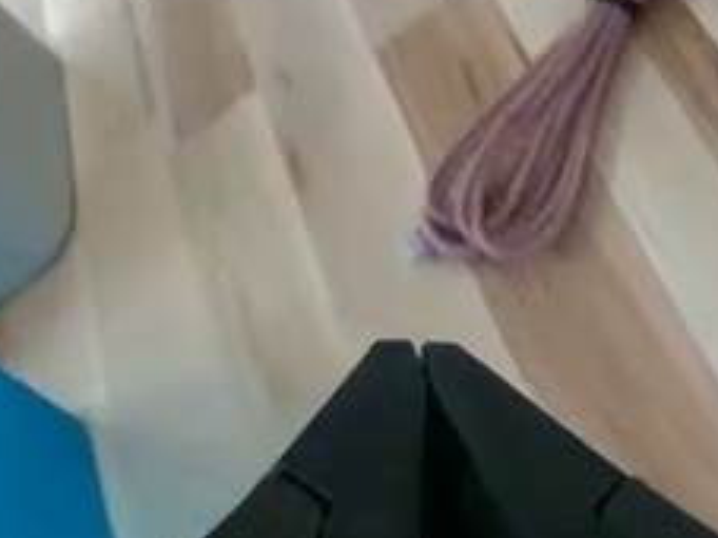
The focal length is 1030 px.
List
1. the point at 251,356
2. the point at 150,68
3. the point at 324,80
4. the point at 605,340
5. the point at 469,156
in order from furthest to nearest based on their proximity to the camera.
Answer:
the point at 150,68 > the point at 324,80 > the point at 251,356 > the point at 469,156 > the point at 605,340

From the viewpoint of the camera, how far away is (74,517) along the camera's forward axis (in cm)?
31.9

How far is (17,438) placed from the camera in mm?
315

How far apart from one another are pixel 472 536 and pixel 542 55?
0.235 meters

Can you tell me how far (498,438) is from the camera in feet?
0.269

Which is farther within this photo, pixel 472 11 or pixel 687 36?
pixel 472 11

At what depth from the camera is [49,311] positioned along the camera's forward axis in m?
0.389

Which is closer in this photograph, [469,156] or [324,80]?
[469,156]

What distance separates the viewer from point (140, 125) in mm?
400

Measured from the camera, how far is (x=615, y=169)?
0.281 metres

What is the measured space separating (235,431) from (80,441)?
0.063 m

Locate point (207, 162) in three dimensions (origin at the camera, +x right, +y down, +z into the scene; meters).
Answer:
(-0.055, -0.039, 0.371)

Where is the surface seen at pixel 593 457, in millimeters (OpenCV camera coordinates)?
(18, 14, 79)

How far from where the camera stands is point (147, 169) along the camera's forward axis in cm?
38.9

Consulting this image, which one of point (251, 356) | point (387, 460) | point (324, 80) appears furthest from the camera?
point (324, 80)

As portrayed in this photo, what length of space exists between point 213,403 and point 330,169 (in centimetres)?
8.5

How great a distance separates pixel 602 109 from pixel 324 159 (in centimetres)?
9.6

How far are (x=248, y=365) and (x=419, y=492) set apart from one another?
0.831 ft

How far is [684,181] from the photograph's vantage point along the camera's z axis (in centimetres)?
26.9

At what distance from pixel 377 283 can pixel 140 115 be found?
14.6 centimetres

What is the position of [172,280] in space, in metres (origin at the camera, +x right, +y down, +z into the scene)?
(-0.066, 0.004, 0.359)

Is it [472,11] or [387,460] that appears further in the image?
[472,11]

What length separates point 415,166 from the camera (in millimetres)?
319
